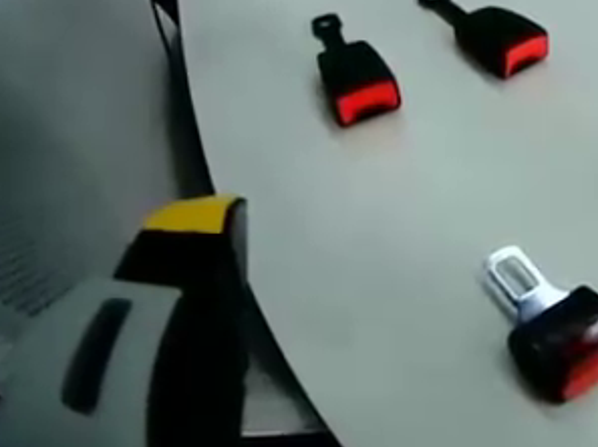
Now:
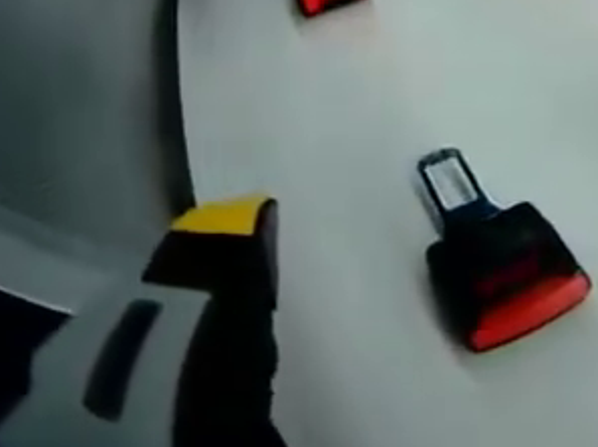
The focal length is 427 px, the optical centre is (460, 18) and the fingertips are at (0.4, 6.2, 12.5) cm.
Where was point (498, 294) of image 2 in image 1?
[576, 356]
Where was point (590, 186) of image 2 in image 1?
out of view
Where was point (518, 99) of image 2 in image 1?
[554, 201]
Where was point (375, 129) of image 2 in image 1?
[433, 237]
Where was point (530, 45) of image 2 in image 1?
[554, 151]
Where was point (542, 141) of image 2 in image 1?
[580, 235]
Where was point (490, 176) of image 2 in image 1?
[547, 268]
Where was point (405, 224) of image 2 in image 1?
[478, 320]
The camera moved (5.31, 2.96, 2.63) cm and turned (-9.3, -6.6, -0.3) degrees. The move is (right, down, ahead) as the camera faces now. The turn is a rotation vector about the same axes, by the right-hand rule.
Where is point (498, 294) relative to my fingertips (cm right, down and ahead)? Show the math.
Match in image 1: (576, 356)
Lens distortion: too large to triangulate
Estimated depth ≈ 11.9 cm
Right of the camera ≈ 1.3 cm
Down from the camera ≈ 9.1 cm
Offset = (right, down, depth) − fingertips = (1.3, 9.1, 11.9) − (0.4, 6.2, 12.5) = (0.9, 2.9, -0.6) cm
Is that point where the fingertips would close? no
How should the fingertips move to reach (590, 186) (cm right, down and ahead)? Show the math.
Match in image 1: out of view, so can't triangulate
Estimated depth ≈ 17.5 cm
Right of the camera ≈ 5.8 cm
Down from the camera ≈ 7.5 cm
Offset = (right, down, depth) − fingertips = (5.8, 7.5, 17.5) − (0.4, 6.2, 12.5) = (5.4, 1.3, 5.0) cm
Is that point where the fingertips would close? no
